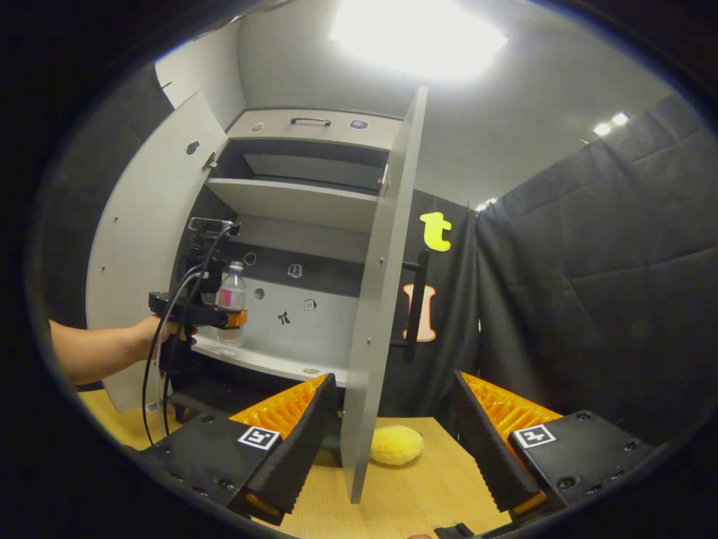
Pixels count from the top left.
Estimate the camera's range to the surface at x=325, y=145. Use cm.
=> 60.4 cm
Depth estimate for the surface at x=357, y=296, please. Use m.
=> 0.776 m
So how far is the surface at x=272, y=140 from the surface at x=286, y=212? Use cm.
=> 27.1 cm
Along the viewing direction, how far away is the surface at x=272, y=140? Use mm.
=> 584 mm
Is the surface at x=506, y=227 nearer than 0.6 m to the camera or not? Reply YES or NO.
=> NO
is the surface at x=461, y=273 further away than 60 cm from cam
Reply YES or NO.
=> YES
